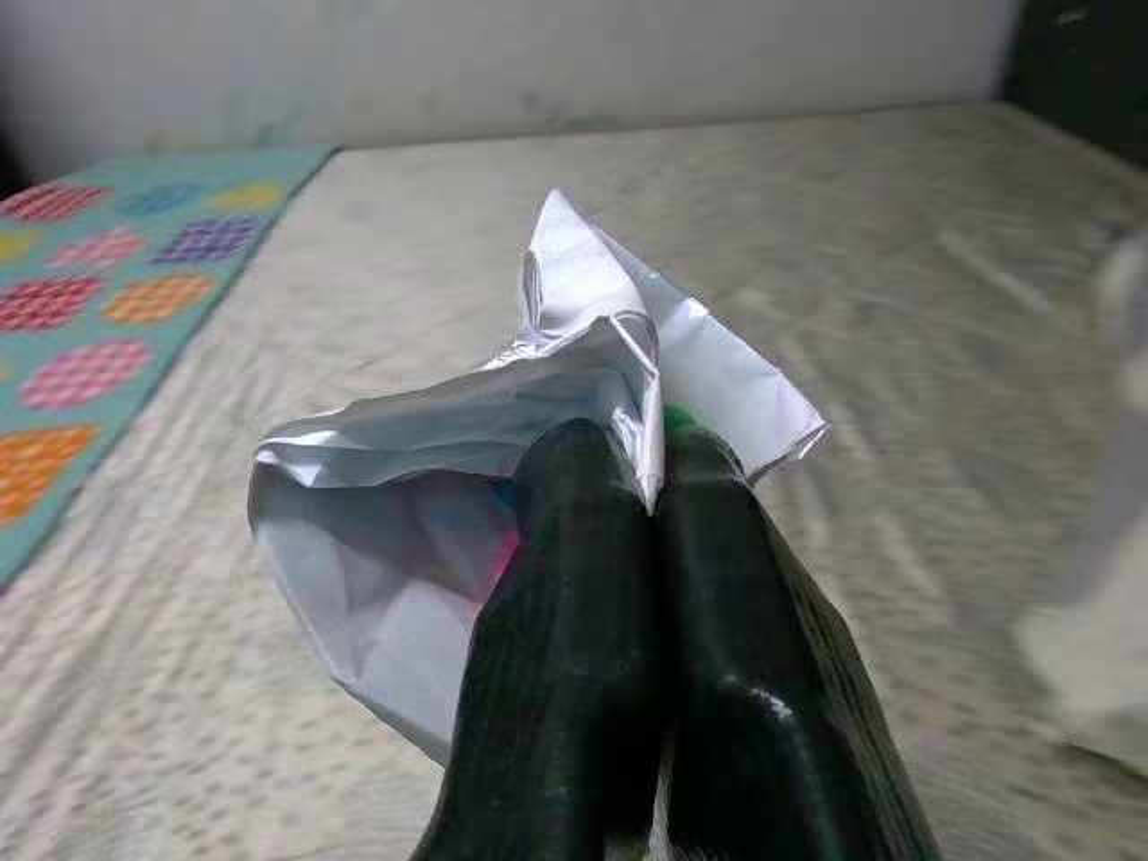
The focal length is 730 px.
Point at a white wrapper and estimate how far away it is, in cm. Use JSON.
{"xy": [381, 521], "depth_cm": 10.6}
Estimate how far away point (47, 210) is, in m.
1.092
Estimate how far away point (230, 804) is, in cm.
38.8
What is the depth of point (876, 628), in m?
0.444
